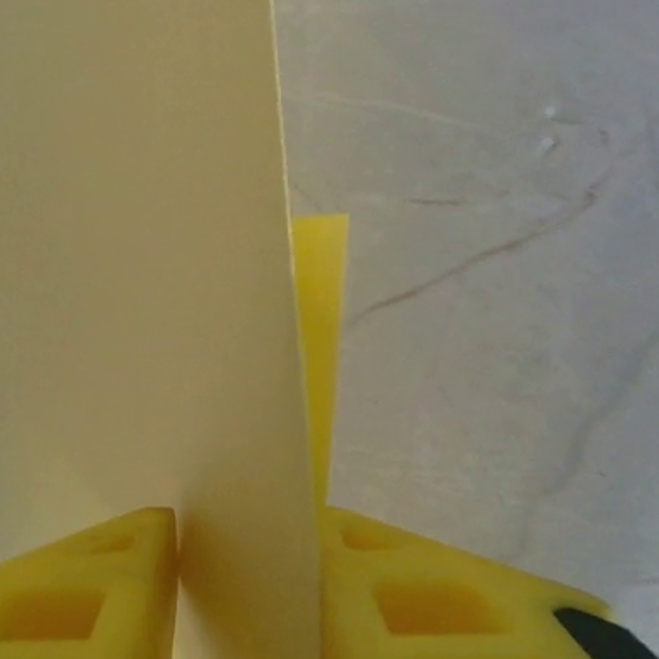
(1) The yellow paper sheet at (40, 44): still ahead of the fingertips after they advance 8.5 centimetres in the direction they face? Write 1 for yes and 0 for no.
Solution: 0
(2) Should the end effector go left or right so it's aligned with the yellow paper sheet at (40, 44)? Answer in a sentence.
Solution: To bring the tool in line with the yellow paper sheet at (40, 44), nudge it left.
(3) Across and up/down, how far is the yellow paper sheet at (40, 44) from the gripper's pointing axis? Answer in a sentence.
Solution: Aligning the claw with the yellow paper sheet at (40, 44) in the tool frame takes 2.9 centimetres left and 6.0 centimetres up.
